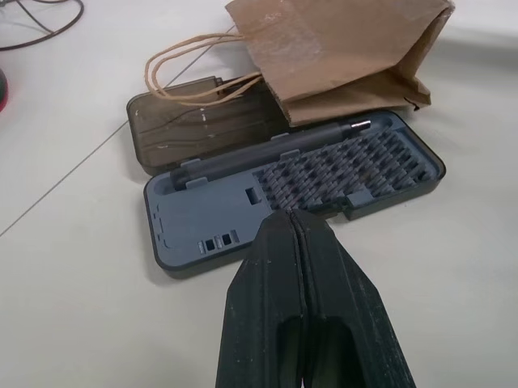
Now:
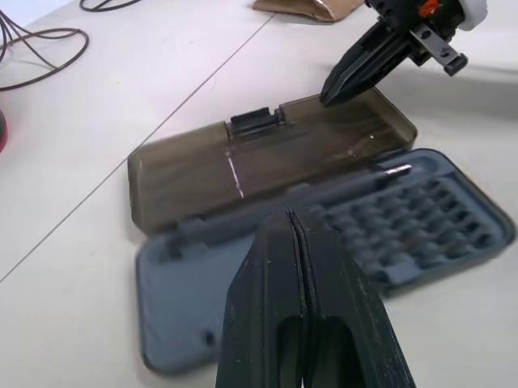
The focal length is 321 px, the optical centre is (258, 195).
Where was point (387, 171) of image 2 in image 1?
[351, 125]
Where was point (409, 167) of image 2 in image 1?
[369, 122]
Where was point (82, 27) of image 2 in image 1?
out of view
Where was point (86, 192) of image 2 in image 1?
[93, 142]
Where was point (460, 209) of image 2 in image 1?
[405, 154]
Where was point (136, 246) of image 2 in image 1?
[143, 184]
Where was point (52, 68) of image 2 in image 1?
[48, 32]
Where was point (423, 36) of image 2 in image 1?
moved
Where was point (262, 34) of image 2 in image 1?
hidden
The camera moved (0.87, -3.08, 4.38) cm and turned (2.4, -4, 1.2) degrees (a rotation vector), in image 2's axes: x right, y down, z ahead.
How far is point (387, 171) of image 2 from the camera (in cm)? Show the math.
In image 1: (351, 125)
Lens distortion: small
With the camera's turn undone = (351, 125) rotated by (-2.4, 4, -1.2) degrees = (374, 135)
Shift in y = 135 - 171 = -36 px
Pixels from centre = 135 - 195 = -60 px
Depth = (focal length * move down - pixels from centre * move ahead) / shift = (321 * (-3.08) - (-60) * 4.38) / (-36) = (-988.68 - (-262.8)) / (-36) = -725.88 / (-36) = 20.2 cm
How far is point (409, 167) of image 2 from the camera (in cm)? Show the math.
In image 1: (369, 122)
Lens distortion: small
With the camera's turn undone = (369, 122) rotated by (-2.4, 4, -1.2) degrees = (392, 132)
Shift in y = 132 - 167 = -35 px
Pixels from centre = 132 - 195 = -63 px
Depth = (focal length * move down - pixels from centre * move ahead) / shift = (321 * (-3.08) - (-63) * 4.38) / (-35) = (-988.68 - (-275.94)) / (-35) = -712.74 / (-35) = 20.4 cm
